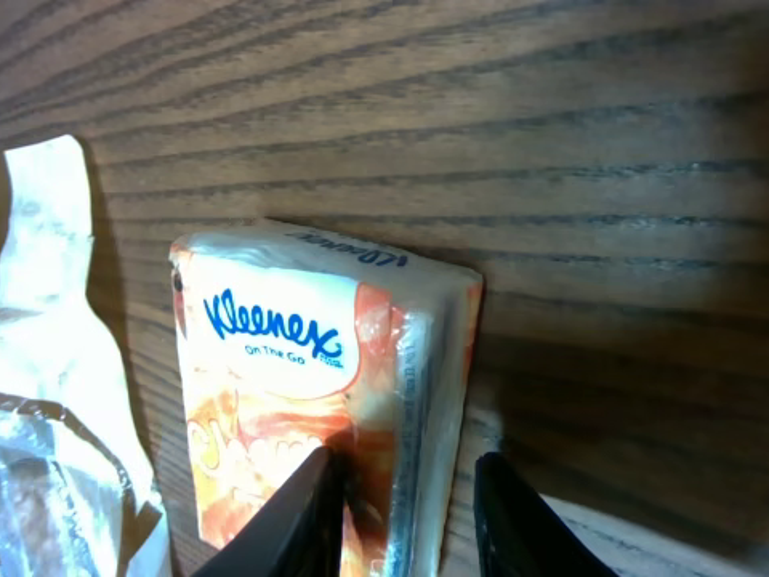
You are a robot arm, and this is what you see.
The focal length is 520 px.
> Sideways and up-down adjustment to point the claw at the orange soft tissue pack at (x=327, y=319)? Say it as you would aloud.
One centimetre to the left, then three centimetres up.
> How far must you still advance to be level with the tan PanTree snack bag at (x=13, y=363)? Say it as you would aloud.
Five centimetres.
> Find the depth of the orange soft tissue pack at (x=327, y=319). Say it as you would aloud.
Eight centimetres.
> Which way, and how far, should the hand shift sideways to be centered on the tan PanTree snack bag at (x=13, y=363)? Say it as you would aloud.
Twelve centimetres to the left.
